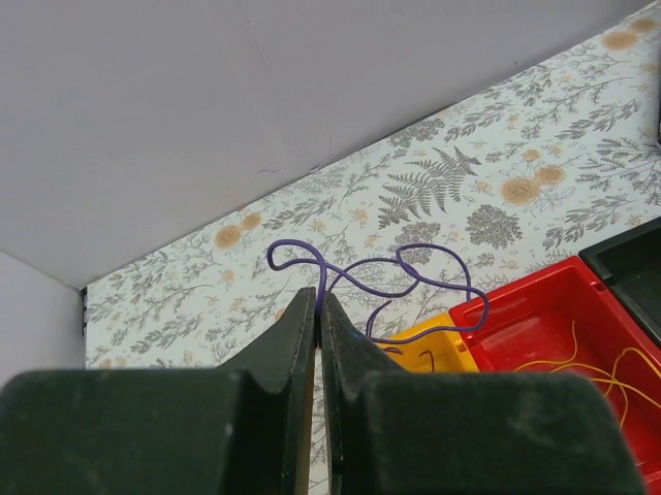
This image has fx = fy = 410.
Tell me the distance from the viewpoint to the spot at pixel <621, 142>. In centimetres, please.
That's 47.2 centimetres.
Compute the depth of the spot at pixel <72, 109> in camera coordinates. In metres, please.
0.419 metres from the camera.
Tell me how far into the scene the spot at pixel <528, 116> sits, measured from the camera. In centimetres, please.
Maybe 53.4 centimetres.
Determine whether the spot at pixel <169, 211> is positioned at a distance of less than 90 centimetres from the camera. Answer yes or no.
yes
